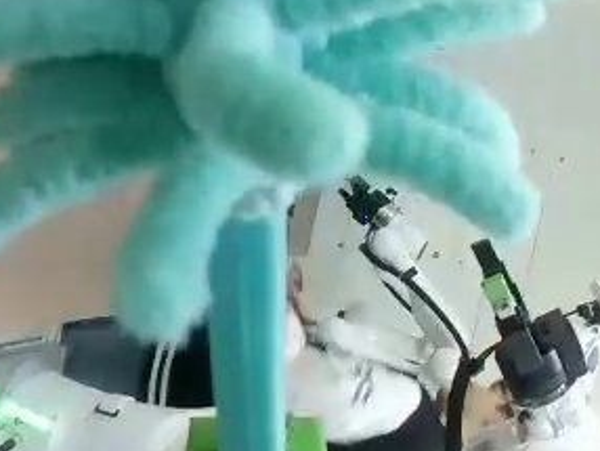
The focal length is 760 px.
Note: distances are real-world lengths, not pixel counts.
Query: how far apart point <565, 353> and point <544, 328>
Result: 36 mm
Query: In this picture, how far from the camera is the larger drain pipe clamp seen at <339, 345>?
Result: can't see any larger drain pipe clamp
Query: Estimate how far point <250, 261> lies from point <74, 99> in the physical scene.
Result: 30 mm
Query: Please compute the straight-line distance between point <154, 53> and the teal duster seen at <244, 7>.
Result: 12 mm
